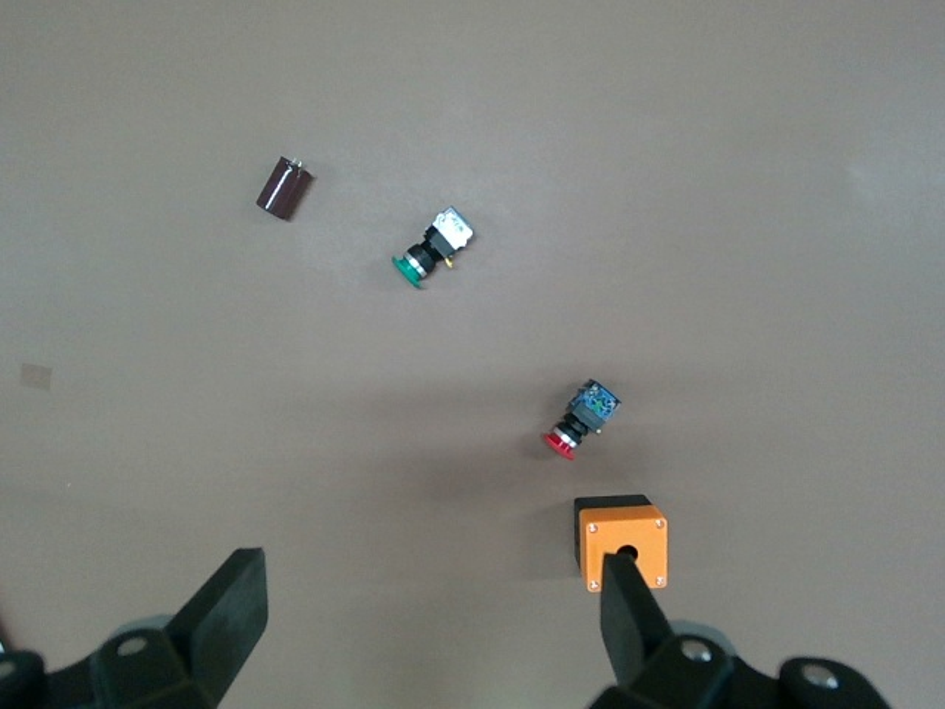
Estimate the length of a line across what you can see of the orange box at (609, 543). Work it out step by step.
True span ~ 8.5 cm
Endpoints: (577, 545), (667, 540)
Span in the image = sqrt((667 - 577)**2 + (545 - 540)**2) = 90 px
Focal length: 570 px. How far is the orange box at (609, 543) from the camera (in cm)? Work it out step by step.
Distance from the camera = focal length * true span / span in the image = 570 * 8.5 / 90 = 53.8 cm
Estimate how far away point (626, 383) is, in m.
0.58
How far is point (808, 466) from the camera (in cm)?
59.9
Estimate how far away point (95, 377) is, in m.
0.57
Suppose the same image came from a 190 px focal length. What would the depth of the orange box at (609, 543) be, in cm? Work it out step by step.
Distance from the camera = focal length * true span / span in the image = 190 * 8.5 / 90 = 17.9 cm
